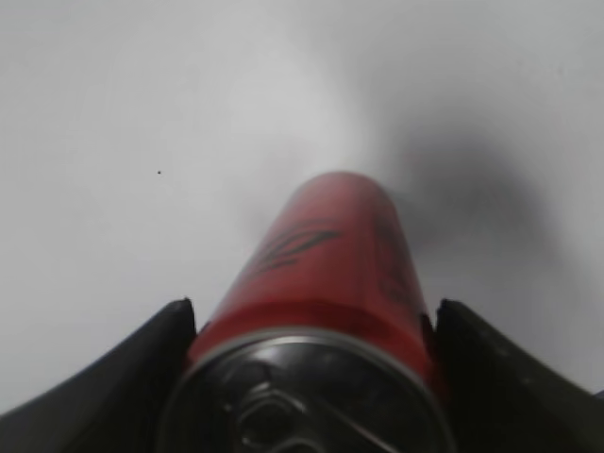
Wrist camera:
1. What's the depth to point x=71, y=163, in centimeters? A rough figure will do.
Point x=71, y=163 sits 22 cm from the camera.
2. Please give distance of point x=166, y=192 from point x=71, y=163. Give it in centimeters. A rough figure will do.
A straight line from point x=166, y=192 to point x=71, y=163 would be 5 cm long.
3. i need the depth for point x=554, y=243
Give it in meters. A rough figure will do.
The estimated depth of point x=554, y=243 from the camera is 0.20 m.
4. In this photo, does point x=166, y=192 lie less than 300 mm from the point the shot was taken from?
Yes.
